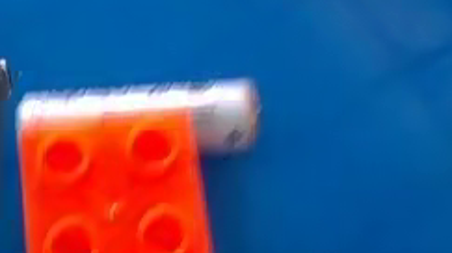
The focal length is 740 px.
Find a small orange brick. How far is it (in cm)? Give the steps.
Pixel: (118, 218)
Endpoints: (25, 218), (204, 194)
Size in pixels = sqrt((204 - 25)^2 + (218 - 194)^2) = 181 px
Real size: about 3.1 cm
Depth = focal length * real size / size in pixels = 740 * 3.1 / 181 = 12.7 cm
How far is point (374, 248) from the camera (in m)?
0.146
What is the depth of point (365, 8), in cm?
16.6
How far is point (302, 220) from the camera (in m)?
0.147
